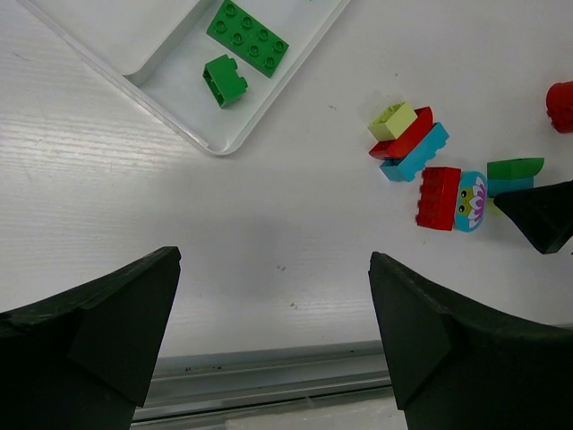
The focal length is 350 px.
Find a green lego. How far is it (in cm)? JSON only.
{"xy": [234, 27], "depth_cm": 28.7}
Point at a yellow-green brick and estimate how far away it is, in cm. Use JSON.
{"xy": [398, 116], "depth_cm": 32.2}
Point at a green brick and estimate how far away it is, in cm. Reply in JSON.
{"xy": [517, 167], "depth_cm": 37.0}
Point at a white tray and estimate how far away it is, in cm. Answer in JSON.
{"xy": [152, 47], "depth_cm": 27.8}
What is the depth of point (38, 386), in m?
0.068
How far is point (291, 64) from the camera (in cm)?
31.4
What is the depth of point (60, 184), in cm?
27.5
